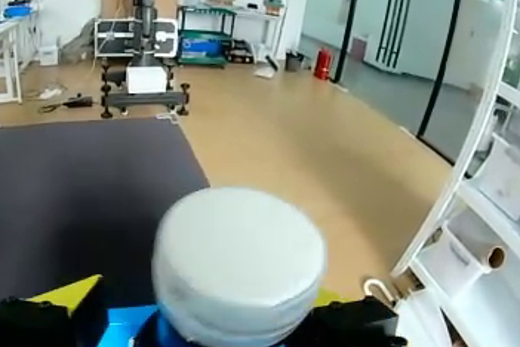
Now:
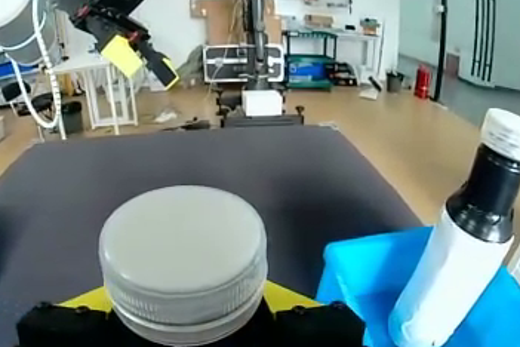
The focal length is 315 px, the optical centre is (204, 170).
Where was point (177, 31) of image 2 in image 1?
[72, 3]
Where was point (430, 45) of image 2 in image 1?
[335, 28]
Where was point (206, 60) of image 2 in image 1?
[97, 33]
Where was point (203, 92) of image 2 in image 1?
[91, 67]
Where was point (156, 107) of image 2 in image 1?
[42, 83]
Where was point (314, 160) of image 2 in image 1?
[126, 164]
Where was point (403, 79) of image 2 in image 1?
[303, 59]
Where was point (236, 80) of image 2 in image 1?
[123, 55]
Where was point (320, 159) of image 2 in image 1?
[134, 162]
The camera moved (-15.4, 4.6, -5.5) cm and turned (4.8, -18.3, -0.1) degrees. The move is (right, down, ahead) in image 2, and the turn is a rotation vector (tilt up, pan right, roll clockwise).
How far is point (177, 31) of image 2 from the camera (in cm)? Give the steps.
Match in image 1: (72, 3)
Lens distortion: too large to triangulate
Estimated depth ≈ 382.7 cm
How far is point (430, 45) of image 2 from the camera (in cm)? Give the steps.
Match in image 1: (335, 28)
Lens distortion: too large to triangulate
Estimated depth ≈ 317.5 cm
